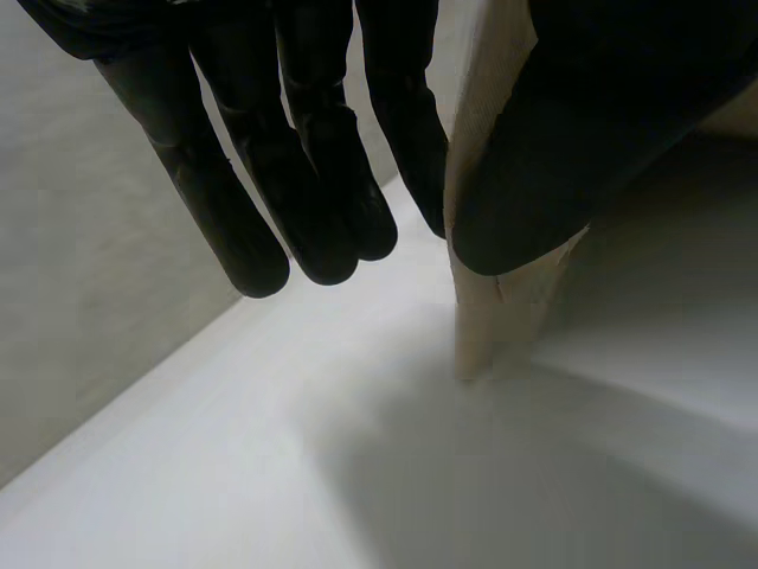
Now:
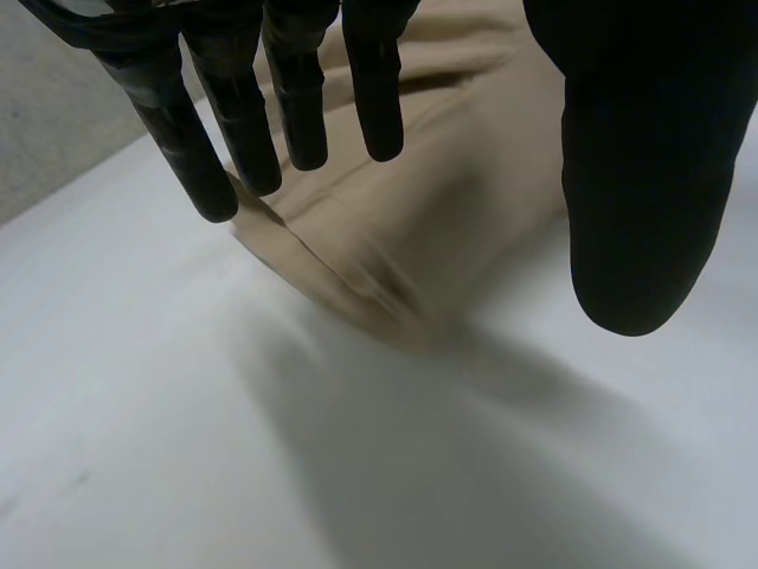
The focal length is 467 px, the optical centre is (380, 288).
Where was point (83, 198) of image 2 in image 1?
[148, 404]
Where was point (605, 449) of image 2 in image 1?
out of view
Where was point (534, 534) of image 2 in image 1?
out of view
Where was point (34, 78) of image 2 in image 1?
[114, 263]
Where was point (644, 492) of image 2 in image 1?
out of view
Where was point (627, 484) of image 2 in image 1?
out of view
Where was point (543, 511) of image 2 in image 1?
out of view
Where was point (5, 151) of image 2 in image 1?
[78, 347]
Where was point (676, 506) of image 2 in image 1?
out of view
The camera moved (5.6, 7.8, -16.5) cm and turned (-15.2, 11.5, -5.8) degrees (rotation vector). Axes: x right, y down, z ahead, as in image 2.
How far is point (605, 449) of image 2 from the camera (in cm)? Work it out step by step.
Same point in image 1: out of view, so can't triangulate
Depth by eye ≈ 18.3 cm
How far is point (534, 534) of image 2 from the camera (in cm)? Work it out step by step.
Same point in image 1: out of view, so can't triangulate
Depth by eye ≈ 17.0 cm
